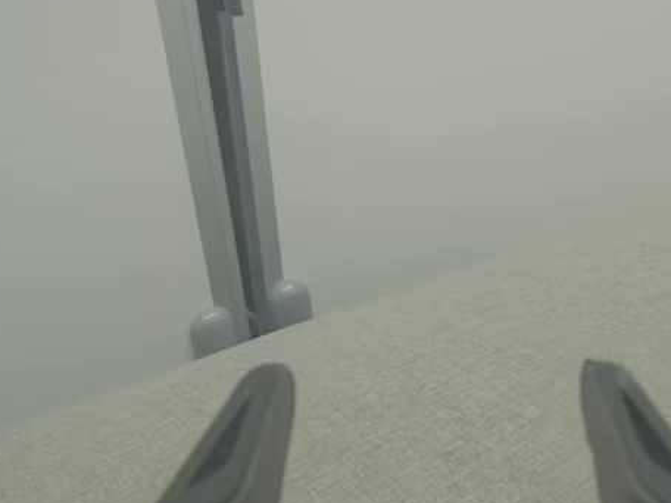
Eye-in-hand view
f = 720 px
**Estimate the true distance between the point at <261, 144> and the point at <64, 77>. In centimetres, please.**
I'd say 15.8 cm.

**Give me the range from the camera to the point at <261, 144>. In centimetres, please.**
Around 63.4 cm.

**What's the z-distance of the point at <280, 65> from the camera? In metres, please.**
Roughly 0.618 m.

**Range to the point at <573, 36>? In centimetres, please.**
That's 76.1 cm.

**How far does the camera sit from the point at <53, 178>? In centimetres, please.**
Approximately 55.4 cm.

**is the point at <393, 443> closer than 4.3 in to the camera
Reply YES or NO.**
NO

